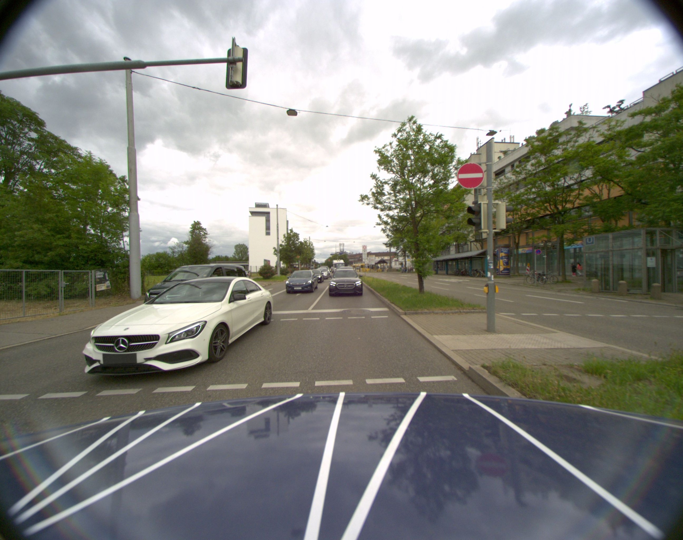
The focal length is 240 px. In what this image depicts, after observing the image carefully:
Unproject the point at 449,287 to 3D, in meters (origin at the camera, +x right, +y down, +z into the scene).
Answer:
(8.93, 1.22, 20.03)

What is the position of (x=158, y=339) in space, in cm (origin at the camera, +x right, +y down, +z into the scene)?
(-261, 94, 340)

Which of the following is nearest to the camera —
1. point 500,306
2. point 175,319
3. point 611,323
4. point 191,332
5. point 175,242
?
point 191,332

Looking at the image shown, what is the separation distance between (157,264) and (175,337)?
61.2 m

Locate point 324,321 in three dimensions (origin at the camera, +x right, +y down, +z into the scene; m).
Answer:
(-0.57, 1.54, 7.65)

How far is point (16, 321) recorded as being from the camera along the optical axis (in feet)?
24.7

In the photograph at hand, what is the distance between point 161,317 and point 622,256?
23572 mm

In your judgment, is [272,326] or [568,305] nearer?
[272,326]

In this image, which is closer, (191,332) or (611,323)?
(191,332)

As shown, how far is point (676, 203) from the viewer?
12.8m

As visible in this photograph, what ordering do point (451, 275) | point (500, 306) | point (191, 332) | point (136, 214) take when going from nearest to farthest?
point (191, 332) → point (500, 306) → point (136, 214) → point (451, 275)

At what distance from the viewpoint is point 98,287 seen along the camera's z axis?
11223 mm

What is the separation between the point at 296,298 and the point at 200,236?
59.9 meters

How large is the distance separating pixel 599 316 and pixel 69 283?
21117 mm

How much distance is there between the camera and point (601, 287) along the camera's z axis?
15.1 meters

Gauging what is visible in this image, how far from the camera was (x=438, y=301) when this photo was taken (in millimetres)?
8923

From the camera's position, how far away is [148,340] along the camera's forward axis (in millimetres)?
3338

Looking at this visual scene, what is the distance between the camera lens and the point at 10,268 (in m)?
9.35

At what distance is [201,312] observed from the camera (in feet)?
14.4

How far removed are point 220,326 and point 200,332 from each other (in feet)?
1.50

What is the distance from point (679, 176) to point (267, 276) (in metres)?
34.6

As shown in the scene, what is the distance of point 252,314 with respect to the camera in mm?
5621
